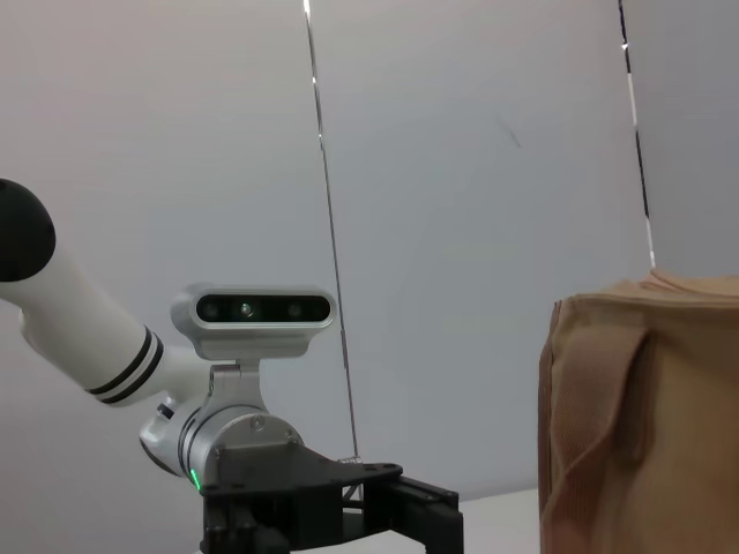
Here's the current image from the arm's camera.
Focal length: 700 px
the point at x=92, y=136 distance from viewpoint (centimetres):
77.1
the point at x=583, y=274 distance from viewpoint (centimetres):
88.0
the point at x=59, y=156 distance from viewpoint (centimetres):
76.2
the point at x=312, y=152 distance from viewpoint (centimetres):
82.1
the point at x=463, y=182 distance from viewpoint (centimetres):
85.7
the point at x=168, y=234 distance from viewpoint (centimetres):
77.9
